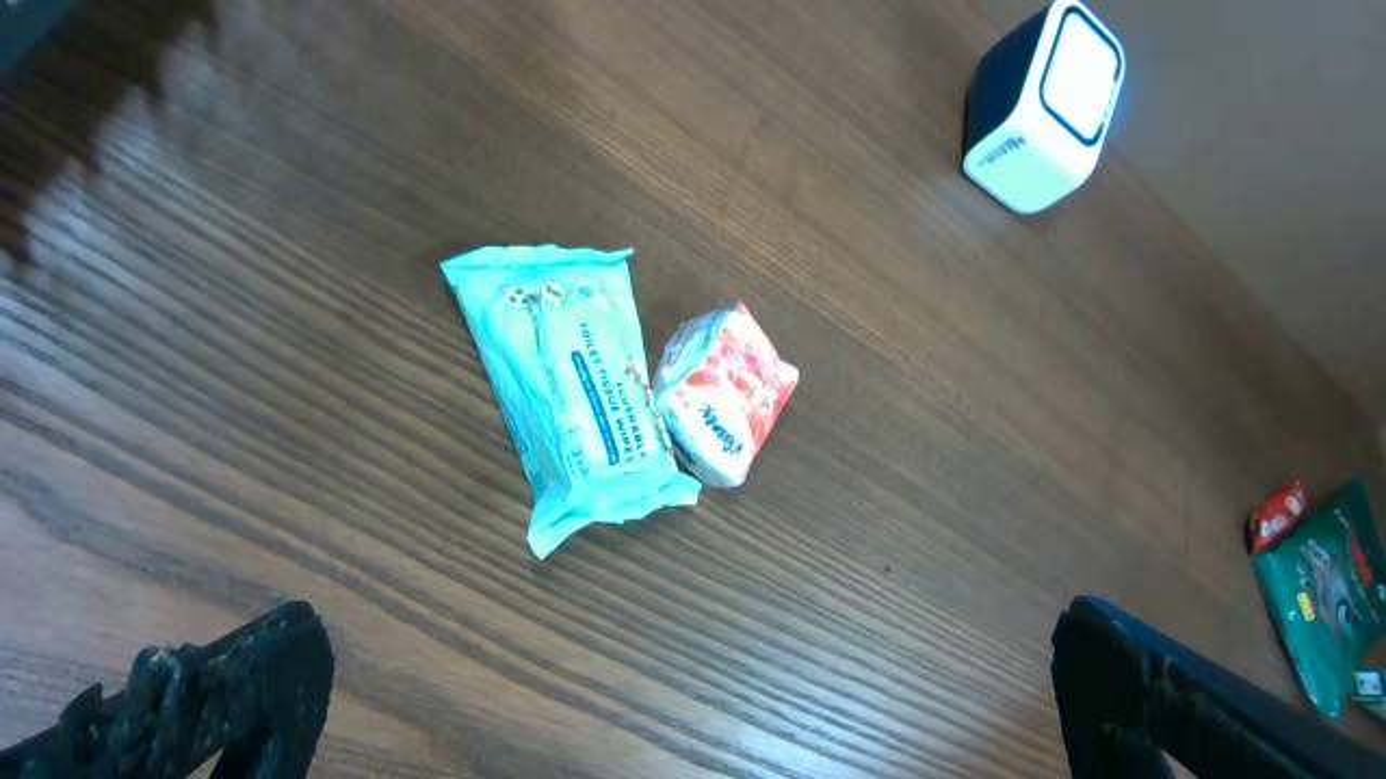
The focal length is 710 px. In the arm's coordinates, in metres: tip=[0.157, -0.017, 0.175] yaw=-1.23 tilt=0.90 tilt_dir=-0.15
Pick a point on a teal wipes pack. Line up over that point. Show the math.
Teal wipes pack: at (546, 295)
Going straight down, the gripper lands at: (413, 620)
Offset right in the image ≈ 0.031 m
Offset up in the image ≈ 0.126 m
Image right, in the arm's axes = (cos(yaw), sin(yaw)) = (cos(-1.23), sin(-1.23)) = (0.334, -0.942)
Image up, in the arm's axes = (-sin(yaw), cos(yaw)) = (0.942, 0.334)
Move = offset right × image right + offset up × image up = 0.031 × (0.334, -0.942) + 0.126 × (0.942, 0.334) = (0.129, 0.013) m
Goal = tip + move = (0.157, -0.017) + (0.129, 0.013) = (0.286, -0.004) m
Length of the move = √(0.129² + 0.013²) = 0.130 m
Lined up already (within 0.02 m)? 0.130 ≥ 0.02, so no
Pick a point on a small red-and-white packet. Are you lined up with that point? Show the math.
Small red-and-white packet: at (724, 379)
Going straight down, the gripper lands at: (413, 620)
Offset right in the image ≈ 0.113 m
Offset up in the image ≈ 0.103 m
Image right, in the arm's axes = (cos(yaw), sin(yaw)) = (cos(-1.23), sin(-1.23)) = (0.334, -0.942)
Image up, in the arm's axes = (-sin(yaw), cos(yaw)) = (0.942, 0.334)
Move = offset right × image right + offset up × image up = 0.113 × (0.334, -0.942) + 0.103 × (0.942, 0.334) = (0.135, -0.072) m
Goal = tip + move = (0.157, -0.017) + (0.135, -0.072) = (0.292, -0.089) m
Length of the move = √(0.135² + (-0.072)²) = 0.153 m
Lined up (within 0.02 m)? 0.153 ≥ 0.02, so no
